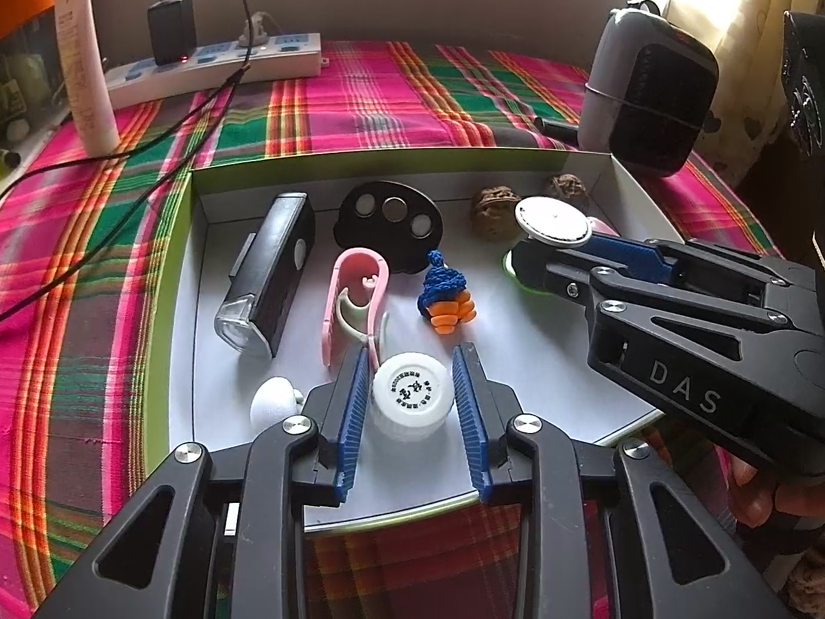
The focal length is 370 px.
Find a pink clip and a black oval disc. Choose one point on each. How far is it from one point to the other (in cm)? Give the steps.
Pink clip: at (354, 297), depth ≈ 13.6 cm
Black oval disc: at (389, 220), depth ≈ 15.0 cm
Gap across the image ≈ 3.3 cm
Depth gap = 15.0 - 13.6 = 1.4 cm
Straight-line distance = √(gap across the image² + depth gap²) = √(3.3² + 1.4²) = 3.6 cm
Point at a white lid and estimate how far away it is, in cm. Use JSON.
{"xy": [410, 392], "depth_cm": 10.9}
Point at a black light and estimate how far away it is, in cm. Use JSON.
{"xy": [274, 273], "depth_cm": 12.3}
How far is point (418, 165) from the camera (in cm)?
17.2
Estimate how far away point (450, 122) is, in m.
0.256
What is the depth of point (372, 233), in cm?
14.9
